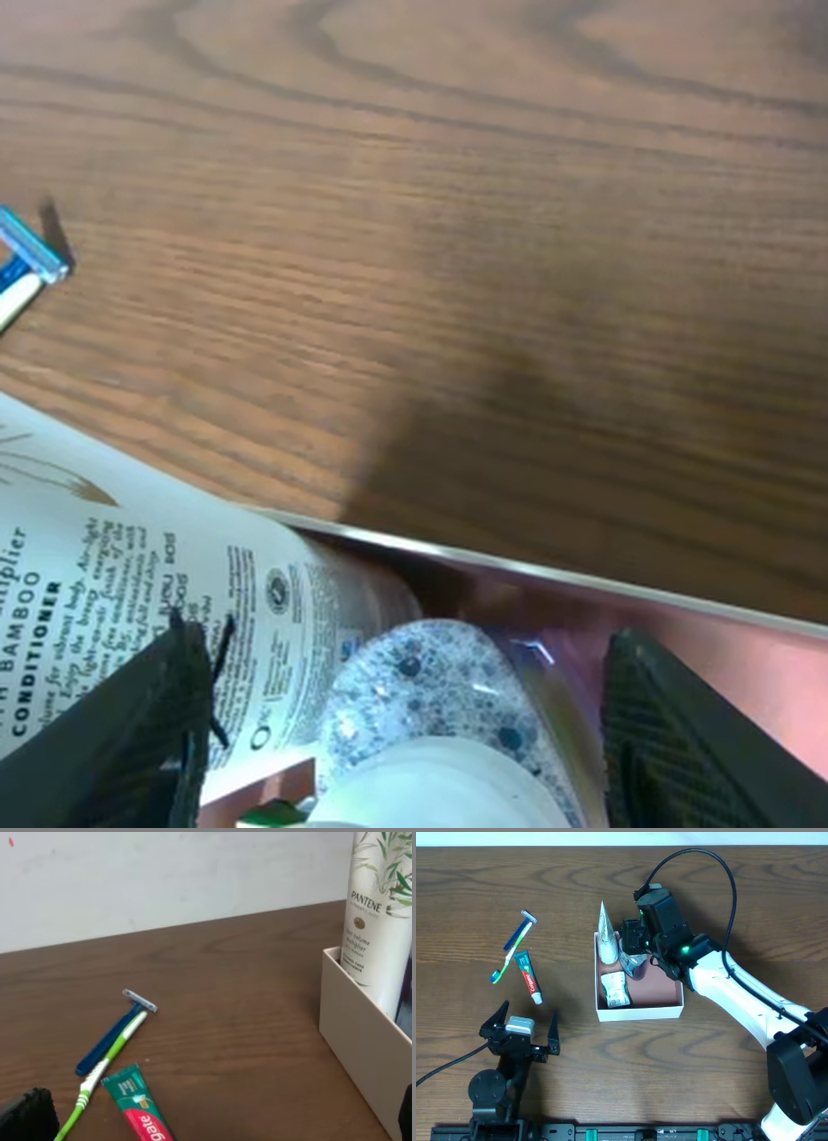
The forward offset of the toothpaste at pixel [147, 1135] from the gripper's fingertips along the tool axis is 0.113 m.
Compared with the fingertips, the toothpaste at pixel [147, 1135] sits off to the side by 0.051 m to the left.
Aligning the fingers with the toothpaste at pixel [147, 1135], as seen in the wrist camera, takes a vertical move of 0.145 m down.
